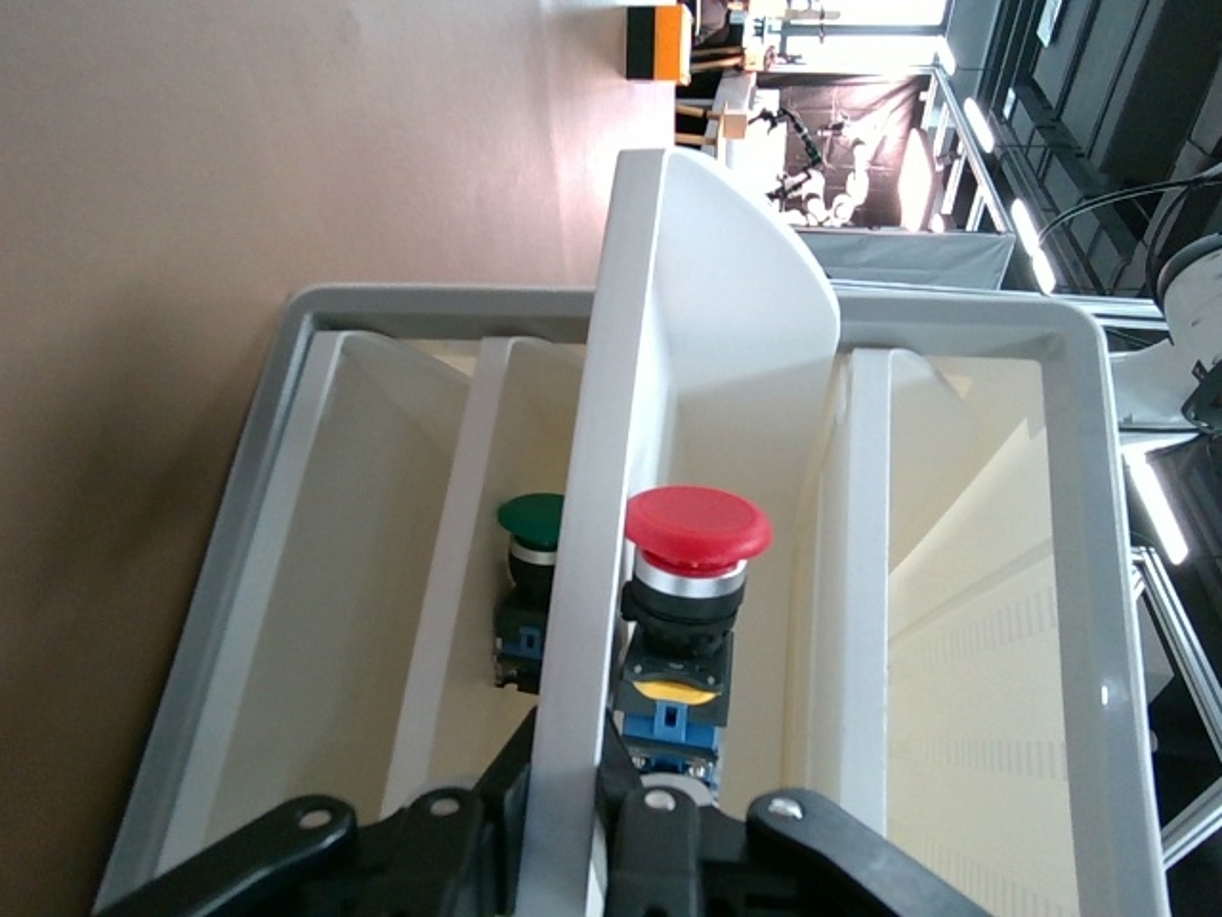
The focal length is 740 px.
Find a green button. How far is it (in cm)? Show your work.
Location: (527, 516)
Opposite edges: (530, 493), (530, 549)
Size in the image = 549 - 493 = 56 px
Physical size ~ 2.3 cm
Depth = focal length * physical size / size in the image = 740 * 2.3 / 56 = 30.4 cm
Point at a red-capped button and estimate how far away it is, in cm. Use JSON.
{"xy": [694, 530], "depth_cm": 16.9}
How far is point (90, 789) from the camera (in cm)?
21.4
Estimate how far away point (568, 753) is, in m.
0.13
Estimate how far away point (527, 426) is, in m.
0.30
